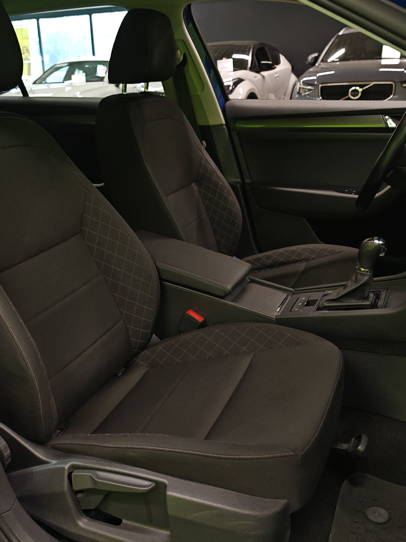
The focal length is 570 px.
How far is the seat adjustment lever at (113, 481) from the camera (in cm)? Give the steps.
Edges: (71, 479), (155, 482)
Physical size: about 13.4 cm
Apparent size = sqrt((155 - 71)^2 + (482 - 479)^2) = 84 px
Depth = focal length * physical size / apparent size = 570 * 13.4 / 84 = 90.9 cm
